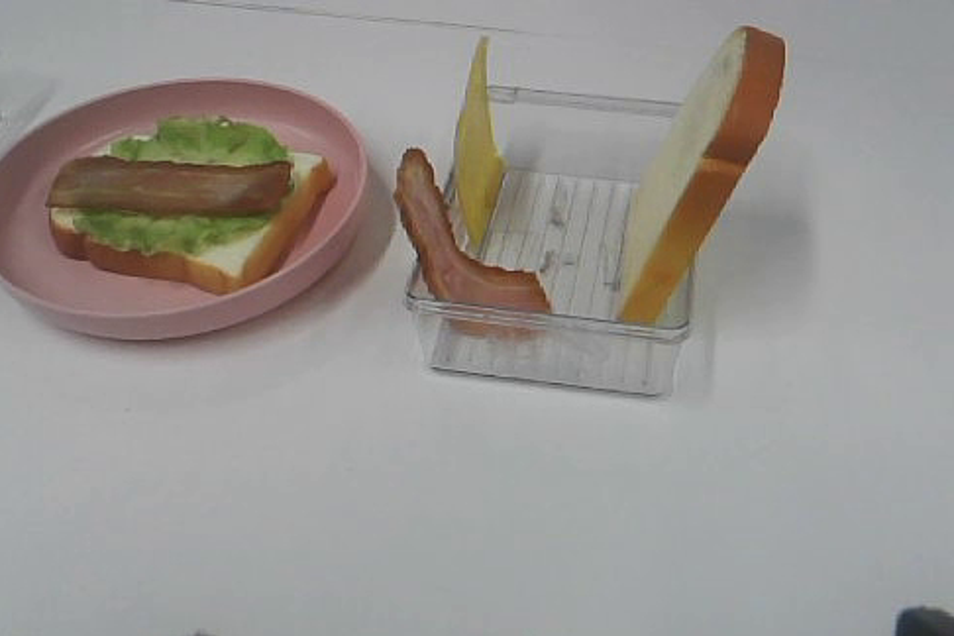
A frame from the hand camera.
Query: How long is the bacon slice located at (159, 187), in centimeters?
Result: 12.4
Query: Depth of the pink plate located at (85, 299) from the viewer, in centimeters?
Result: 50.4
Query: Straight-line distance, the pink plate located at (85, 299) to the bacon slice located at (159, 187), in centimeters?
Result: 7.2
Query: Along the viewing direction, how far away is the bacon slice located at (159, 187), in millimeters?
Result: 525
